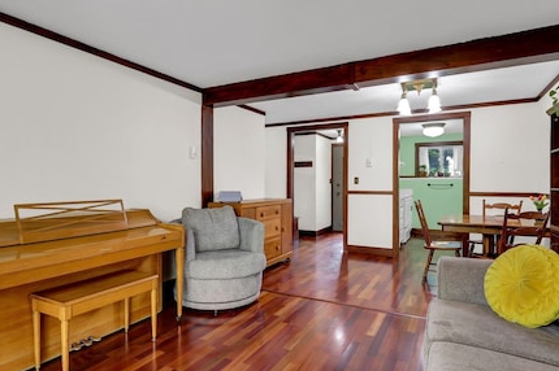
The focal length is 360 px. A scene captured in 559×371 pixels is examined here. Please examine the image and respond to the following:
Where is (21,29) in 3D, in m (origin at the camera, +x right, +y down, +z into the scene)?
(-1.74, -1.06, 2.34)

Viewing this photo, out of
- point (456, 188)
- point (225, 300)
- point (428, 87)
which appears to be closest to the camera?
point (225, 300)

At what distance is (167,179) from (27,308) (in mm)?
1736

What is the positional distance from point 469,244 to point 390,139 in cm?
194

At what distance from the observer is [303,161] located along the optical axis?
23.7 ft

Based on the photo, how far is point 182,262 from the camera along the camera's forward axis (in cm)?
284

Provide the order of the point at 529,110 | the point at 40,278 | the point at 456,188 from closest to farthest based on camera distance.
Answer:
the point at 40,278 → the point at 529,110 → the point at 456,188

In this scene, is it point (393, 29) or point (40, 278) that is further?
point (393, 29)

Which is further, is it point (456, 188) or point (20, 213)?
point (456, 188)

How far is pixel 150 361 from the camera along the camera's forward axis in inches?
85.6

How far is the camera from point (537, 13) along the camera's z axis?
2.47 m

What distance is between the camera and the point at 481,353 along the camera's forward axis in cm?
144

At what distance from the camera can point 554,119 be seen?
114 inches

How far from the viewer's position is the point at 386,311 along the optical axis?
10.2 ft

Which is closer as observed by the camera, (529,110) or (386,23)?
(386,23)

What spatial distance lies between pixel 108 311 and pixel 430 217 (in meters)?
6.64

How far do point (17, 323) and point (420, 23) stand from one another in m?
3.22

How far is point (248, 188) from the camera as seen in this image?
5079 mm

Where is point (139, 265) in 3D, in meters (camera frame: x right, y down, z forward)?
(-1.15, 0.66, 2.86)

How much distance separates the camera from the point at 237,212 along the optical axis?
4.01 meters

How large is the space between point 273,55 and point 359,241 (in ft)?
11.7

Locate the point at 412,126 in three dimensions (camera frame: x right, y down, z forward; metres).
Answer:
(2.48, -1.10, 6.98)

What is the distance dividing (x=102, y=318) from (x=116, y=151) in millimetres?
1365
